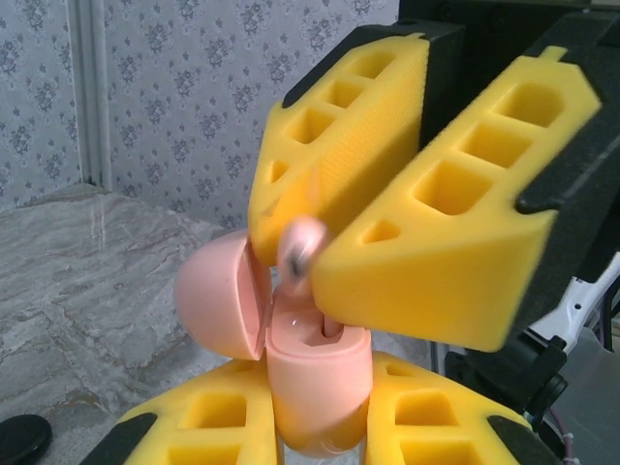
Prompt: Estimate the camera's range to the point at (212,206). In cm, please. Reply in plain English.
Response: The point at (212,206) is at a depth of 79.0 cm.

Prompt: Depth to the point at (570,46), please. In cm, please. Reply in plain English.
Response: The camera sees the point at (570,46) at a depth of 7.3 cm.

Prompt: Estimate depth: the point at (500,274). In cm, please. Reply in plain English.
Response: From where the picture was taken, the point at (500,274) is about 5.9 cm away.

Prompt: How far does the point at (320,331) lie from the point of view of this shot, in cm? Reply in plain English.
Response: Looking through the camera, the point at (320,331) is about 7.2 cm away.

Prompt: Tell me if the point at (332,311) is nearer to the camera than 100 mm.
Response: Yes.

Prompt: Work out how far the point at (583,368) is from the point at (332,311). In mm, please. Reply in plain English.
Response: The distance of the point at (583,368) from the point at (332,311) is about 674 mm.

